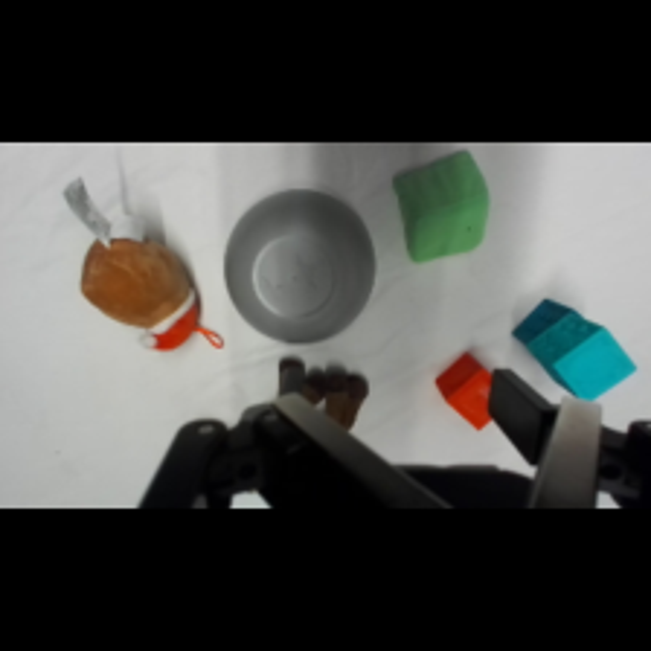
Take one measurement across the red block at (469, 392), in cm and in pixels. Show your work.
True size ≈ 5.6 cm
Opposite edges: (455, 407), (490, 372)
Apparent size = √((490 − 455)² + (407 − 372)²) = 49 px
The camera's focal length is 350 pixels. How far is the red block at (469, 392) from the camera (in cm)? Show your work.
Distance from the camera = focal length × true size / apparent size = 350 × 5.6 / 49 = 40.0 cm
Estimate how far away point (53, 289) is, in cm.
42.6
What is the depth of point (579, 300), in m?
0.424
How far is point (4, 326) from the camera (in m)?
0.440
